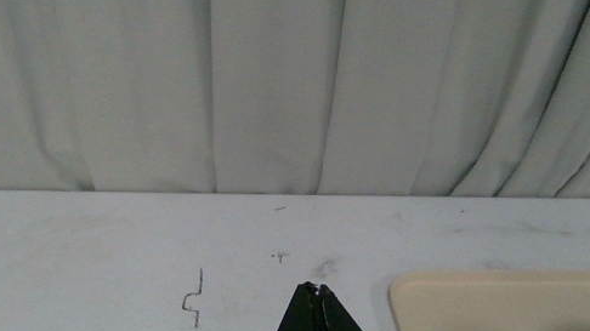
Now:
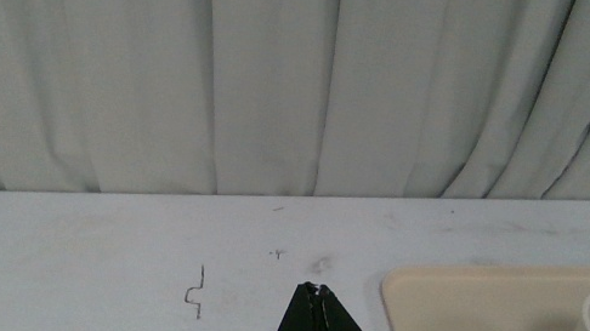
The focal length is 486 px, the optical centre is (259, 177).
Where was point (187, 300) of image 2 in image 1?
[185, 307]
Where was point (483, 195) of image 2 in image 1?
[495, 194]
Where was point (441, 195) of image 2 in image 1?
[450, 194]
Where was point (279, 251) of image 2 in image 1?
[282, 254]
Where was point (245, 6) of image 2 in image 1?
out of view
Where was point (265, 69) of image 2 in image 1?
[266, 62]
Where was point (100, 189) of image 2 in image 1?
[94, 188]
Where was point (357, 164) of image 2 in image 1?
[363, 161]
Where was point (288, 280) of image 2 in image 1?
[290, 285]
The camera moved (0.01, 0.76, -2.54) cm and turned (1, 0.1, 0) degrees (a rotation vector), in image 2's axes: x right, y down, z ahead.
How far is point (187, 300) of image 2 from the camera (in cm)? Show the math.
Same point in image 1: (185, 307)
Lens distortion: small
Without the rotation = (185, 307) rotated by (-1, -0.1, 0) degrees = (184, 316)
Disparity in y = 316 − 300 = 16 px
Pixels from centre = 316 − 177 = 139 px
Depth = (focal length × move down − pixels from centre × move ahead) / disparity = (486 × 0.76 − 139 × (-2.54)) / 16 = (369.36 − (-353.06)) / 16 = 722.42 / 16 = 45.2 cm
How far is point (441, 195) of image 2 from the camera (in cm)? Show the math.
Same point in image 1: (450, 194)
Lens distortion: small
Without the rotation = (450, 194) rotated by (-1, -0.1, 0) degrees = (449, 202)
Disparity in x = 449 − 441 = 8 px, too small to triangulate
Estimated depth ≈ 60.9 cm
